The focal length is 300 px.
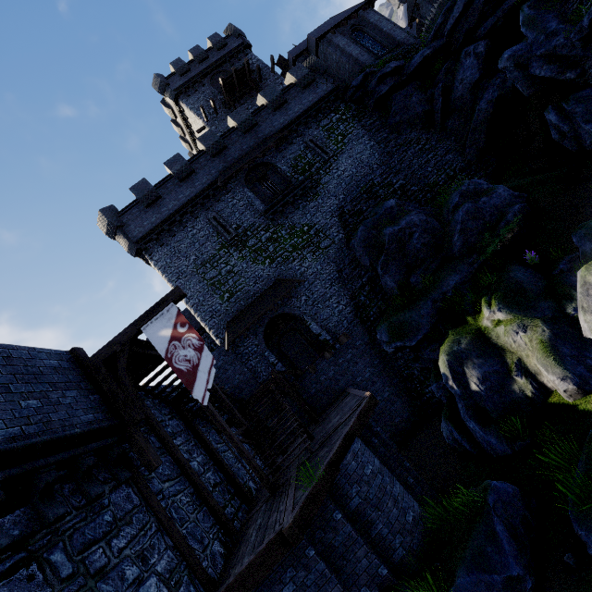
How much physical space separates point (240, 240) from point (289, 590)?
17569 mm

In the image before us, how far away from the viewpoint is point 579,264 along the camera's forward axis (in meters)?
10.6

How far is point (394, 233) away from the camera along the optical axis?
15891 millimetres

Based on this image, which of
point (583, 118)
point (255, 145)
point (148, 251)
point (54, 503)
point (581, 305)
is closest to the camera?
point (54, 503)

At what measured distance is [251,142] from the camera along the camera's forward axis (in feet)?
72.0

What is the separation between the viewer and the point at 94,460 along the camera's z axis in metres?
6.31

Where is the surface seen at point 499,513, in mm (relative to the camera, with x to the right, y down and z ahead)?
(4433, 4735, 6434)

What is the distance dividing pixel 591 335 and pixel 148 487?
34.3ft

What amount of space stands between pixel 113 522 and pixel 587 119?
69.4 ft

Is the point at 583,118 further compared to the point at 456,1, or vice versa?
the point at 456,1

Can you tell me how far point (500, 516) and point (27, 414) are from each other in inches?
389

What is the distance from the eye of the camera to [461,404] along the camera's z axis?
398 inches

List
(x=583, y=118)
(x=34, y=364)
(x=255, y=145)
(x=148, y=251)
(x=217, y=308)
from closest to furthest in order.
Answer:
(x=34, y=364), (x=583, y=118), (x=217, y=308), (x=148, y=251), (x=255, y=145)

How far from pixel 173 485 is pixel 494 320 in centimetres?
1178

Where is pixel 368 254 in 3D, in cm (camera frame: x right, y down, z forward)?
(422, -239, 1719)

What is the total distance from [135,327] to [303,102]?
22.0 meters

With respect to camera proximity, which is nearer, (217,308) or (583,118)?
(583,118)

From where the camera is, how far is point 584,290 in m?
5.96

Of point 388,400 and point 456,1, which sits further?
point 456,1

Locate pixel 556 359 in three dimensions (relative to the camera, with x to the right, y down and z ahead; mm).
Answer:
(7395, 1799, 8406)

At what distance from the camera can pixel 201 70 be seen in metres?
31.3

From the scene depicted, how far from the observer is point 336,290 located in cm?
1906

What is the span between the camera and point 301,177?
21453 millimetres
